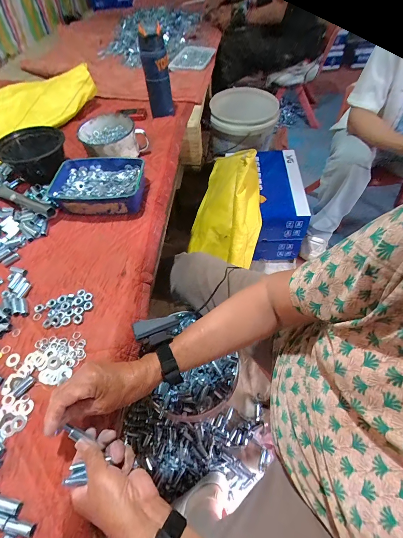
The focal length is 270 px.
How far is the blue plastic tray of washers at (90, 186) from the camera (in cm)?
63.6
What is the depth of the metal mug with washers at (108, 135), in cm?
72.4
